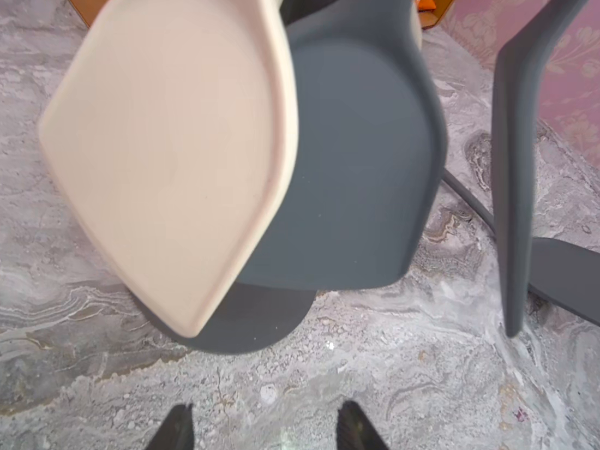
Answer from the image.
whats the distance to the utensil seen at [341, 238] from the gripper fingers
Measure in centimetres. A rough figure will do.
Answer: Around 7 cm.
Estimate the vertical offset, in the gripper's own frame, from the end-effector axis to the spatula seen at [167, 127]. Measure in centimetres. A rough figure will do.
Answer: Up by 6 cm.
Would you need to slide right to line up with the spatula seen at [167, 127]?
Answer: No.
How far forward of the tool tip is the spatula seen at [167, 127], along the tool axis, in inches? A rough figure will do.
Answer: Around 2 in.
